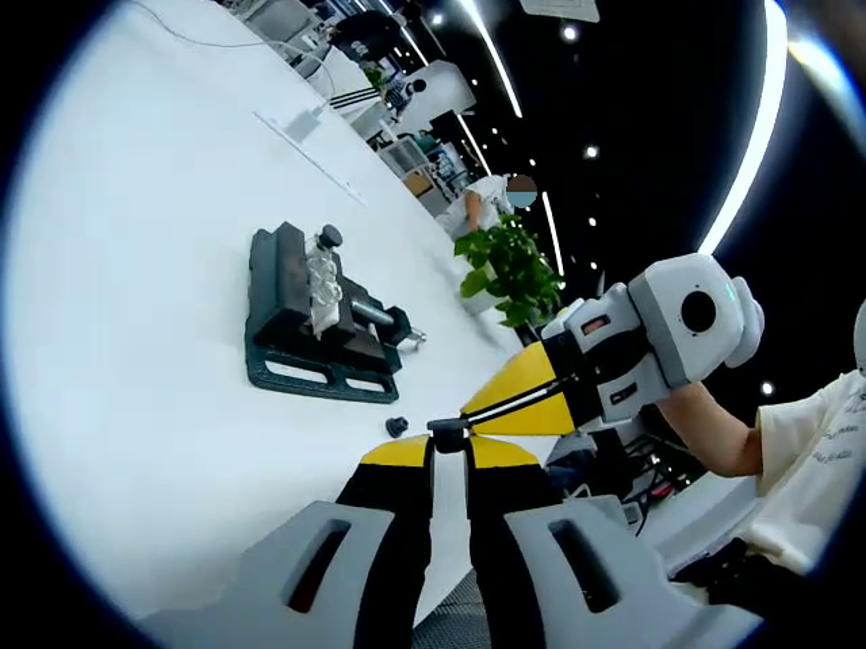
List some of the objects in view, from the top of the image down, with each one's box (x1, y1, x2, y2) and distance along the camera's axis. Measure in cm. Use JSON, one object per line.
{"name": "green potted plant", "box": [364, 66, 386, 91], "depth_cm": 250.1}
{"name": "cardboard box", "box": [403, 172, 433, 197], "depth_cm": 500.8}
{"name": "green potted plant", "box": [455, 215, 564, 327], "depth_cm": 76.0}
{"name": "small black knob", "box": [318, 224, 342, 249], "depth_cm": 18.0}
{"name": "clear plastic bottle", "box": [306, 224, 342, 338], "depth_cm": 17.0}
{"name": "small black knob", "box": [386, 416, 409, 438], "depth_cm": 22.5}

